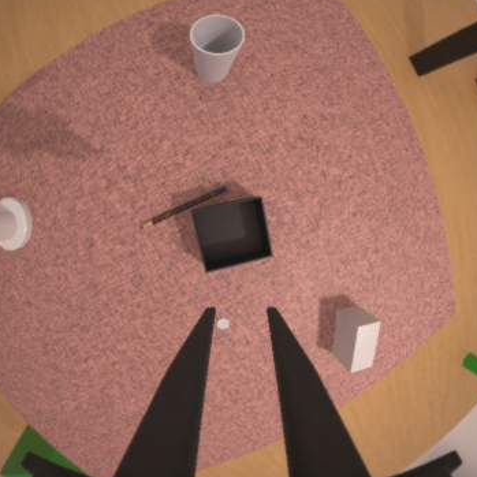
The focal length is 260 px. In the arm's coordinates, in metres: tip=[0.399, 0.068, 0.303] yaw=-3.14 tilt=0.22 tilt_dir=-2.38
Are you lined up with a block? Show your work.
Block: pixel (356, 338)
Where the gripper would land: (213, 239)
Gap right in the picture ≈ 0.224 m
Gap up in the picture ≈ -0.161 m
Picture right, in the arm's axes = (cos(yaw), sin(yaw)) = (cos(-3.14), sin(-3.14)) = (-1.000, -0.002)
Picture up, in the arm's axes = (-sin(yaw), cos(yaw)) = (0.002, -1.000)
Move = gap right * picture right + gap up * picture up = 0.224 * (-1.000, -0.002) + (-0.161) * (0.002, -1.000) = (-0.224, 0.161) m
Target = tip + move = (0.399, 0.068) + (-0.224, 0.161) = (0.175, 0.229) m
Length of the move = sqrt((-0.224)^2 + 0.161^2) = 0.276 m
Lined up (within 0.02 m)? 0.276 >= 0.02, so no
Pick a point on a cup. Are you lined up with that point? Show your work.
Cup: pixel (215, 41)
Where the gripper would land: (213, 239)
Gap right in the picture ≈ -0.003 m
Gap up in the picture ≈ 0.297 m
Picture right, in the arm's axes = (cos(yaw), sin(yaw)) = (cos(-3.14), sin(-3.14)) = (-1.000, -0.002)
Picture up, in the arm's axes = (-sin(yaw), cos(yaw)) = (0.002, -1.000)
Move = gap right * picture right + gap up * picture up = -0.003 * (-1.000, -0.002) + 0.297 * (0.002, -1.000) = (0.004, -0.297) m
Target = tip + move = (0.399, 0.068) + (0.004, -0.297) = (0.403, -0.229) m
Length of the move = sqrt(0.004^2 + (-0.297)^2) = 0.297 m
Lined up (within 0.02 m)? 0.297 >= 0.02, so no
